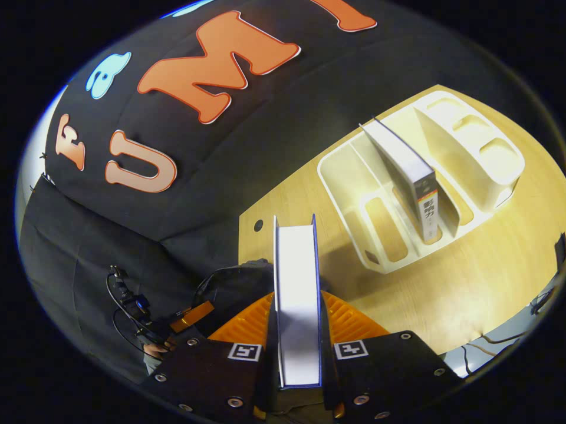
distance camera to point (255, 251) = 71.8 cm
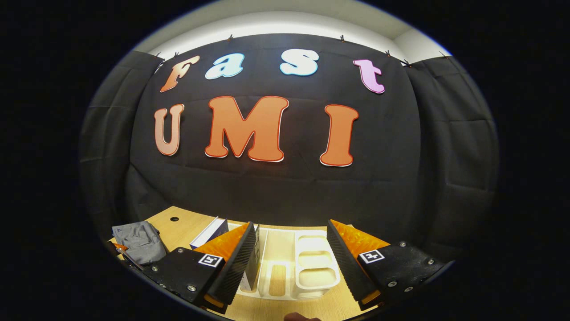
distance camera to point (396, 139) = 55.3 cm
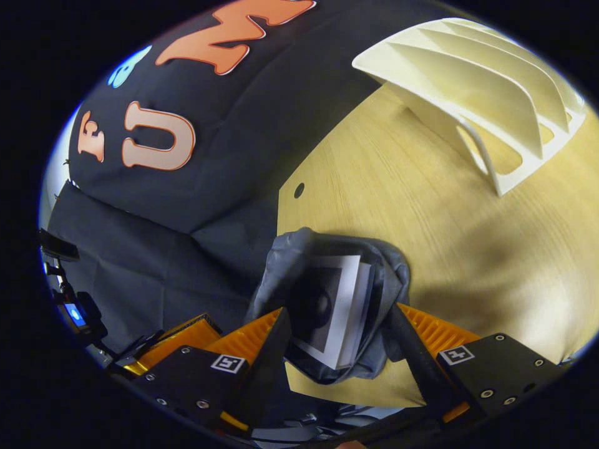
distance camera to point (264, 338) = 10.3 cm
